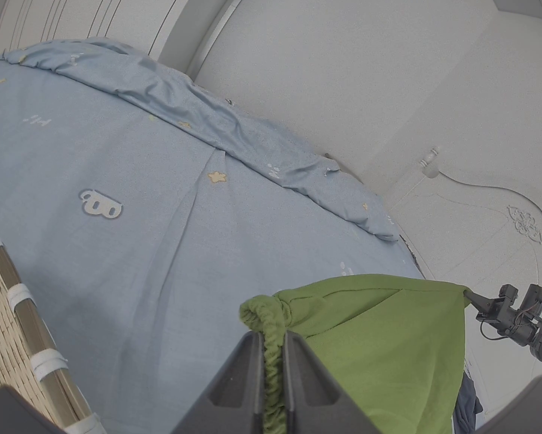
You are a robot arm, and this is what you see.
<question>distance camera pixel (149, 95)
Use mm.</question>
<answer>Its depth is about 361 mm.</answer>
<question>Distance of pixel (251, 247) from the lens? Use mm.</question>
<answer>Its depth is about 254 mm.</answer>
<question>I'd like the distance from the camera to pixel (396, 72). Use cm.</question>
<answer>Around 112.9 cm.</answer>
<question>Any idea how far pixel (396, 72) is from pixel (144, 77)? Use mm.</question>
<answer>About 1654 mm.</answer>
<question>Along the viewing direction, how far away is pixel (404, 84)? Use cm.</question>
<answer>Approximately 117.8 cm.</answer>
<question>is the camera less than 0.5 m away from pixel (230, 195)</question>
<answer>Yep</answer>
